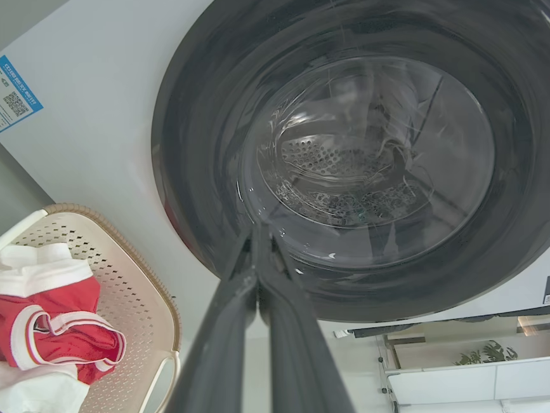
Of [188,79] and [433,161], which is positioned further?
[433,161]

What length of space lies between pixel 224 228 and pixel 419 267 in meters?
0.29

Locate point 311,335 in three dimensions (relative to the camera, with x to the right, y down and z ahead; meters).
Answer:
(0.008, 0.028, 0.067)

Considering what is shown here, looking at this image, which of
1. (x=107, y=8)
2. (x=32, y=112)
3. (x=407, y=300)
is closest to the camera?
(x=107, y=8)

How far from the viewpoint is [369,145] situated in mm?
406

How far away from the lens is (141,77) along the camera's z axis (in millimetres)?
337

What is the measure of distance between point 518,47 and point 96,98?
1.400 ft

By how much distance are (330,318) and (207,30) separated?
17.14 inches

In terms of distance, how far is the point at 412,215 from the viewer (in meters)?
0.44

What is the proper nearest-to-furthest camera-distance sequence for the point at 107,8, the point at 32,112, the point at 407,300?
the point at 107,8
the point at 32,112
the point at 407,300

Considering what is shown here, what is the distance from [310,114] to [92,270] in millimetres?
391

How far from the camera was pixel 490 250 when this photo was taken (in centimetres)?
39.7

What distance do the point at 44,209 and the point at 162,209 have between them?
144 mm

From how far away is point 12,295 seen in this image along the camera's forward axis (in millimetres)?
338

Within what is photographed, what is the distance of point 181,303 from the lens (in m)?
0.57

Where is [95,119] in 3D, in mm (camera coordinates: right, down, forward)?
(-223, -108, 374)

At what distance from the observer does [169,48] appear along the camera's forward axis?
12.49 inches

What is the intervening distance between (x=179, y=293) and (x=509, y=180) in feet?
1.70

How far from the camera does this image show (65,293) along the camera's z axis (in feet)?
1.27

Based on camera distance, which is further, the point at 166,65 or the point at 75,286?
the point at 75,286

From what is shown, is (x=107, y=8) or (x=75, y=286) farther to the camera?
(x=75, y=286)

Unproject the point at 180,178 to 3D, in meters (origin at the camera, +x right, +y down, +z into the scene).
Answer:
(-0.118, -0.034, 0.382)

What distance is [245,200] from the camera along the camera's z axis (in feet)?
1.38
